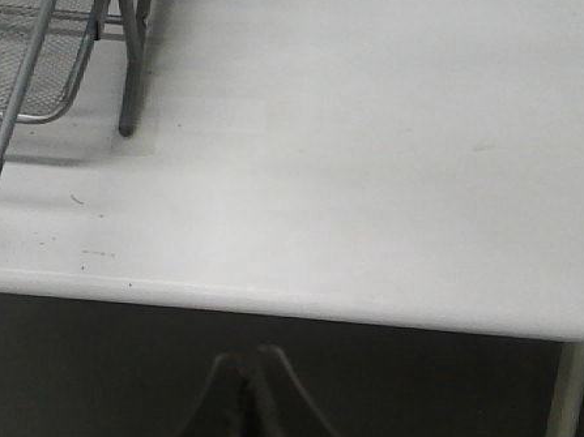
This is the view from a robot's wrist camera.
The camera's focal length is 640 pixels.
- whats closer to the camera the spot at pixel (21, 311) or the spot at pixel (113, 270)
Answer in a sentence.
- Weighing the spot at pixel (21, 311) against the spot at pixel (113, 270) for camera distance, the nearer is the spot at pixel (113, 270).
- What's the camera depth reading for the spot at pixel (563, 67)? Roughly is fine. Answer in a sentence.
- The range from the camera to the spot at pixel (563, 67) is 0.49 m.
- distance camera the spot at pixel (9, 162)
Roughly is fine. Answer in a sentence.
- In camera coordinates, the spot at pixel (9, 162) has a depth of 0.42 m.
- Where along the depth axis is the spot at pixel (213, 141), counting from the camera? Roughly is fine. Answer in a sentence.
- The spot at pixel (213, 141) has a depth from the camera of 0.44 m.
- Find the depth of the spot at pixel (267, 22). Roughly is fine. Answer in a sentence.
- The camera sees the spot at pixel (267, 22) at a depth of 0.50 m.
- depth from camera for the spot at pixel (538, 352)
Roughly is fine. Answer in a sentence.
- From the look of it, the spot at pixel (538, 352) is 1.07 m from the camera.
